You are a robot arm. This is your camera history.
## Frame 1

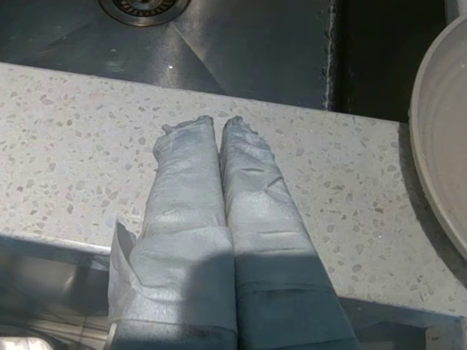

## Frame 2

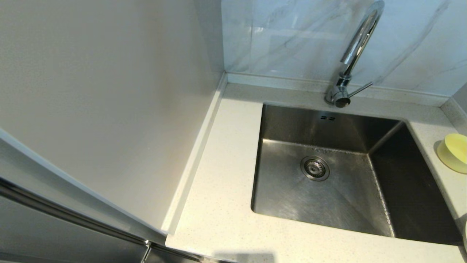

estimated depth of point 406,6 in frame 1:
0.405m
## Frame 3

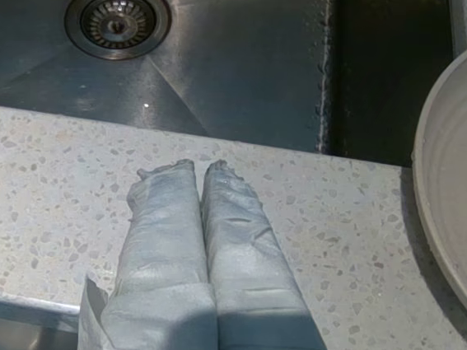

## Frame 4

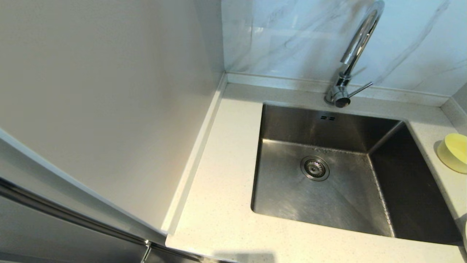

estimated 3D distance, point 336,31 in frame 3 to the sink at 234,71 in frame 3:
0.122m
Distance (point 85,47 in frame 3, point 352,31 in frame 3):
0.279m
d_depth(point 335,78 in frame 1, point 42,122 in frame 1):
0.300m
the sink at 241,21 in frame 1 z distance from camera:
0.580m
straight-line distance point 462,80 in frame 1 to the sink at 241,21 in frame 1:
0.353m
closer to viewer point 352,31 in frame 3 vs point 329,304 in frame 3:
point 329,304 in frame 3
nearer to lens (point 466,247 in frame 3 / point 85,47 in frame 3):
point 466,247 in frame 3
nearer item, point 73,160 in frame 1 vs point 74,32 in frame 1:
point 73,160 in frame 1
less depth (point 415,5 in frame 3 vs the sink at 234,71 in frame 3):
point 415,5 in frame 3
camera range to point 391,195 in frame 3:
0.271m
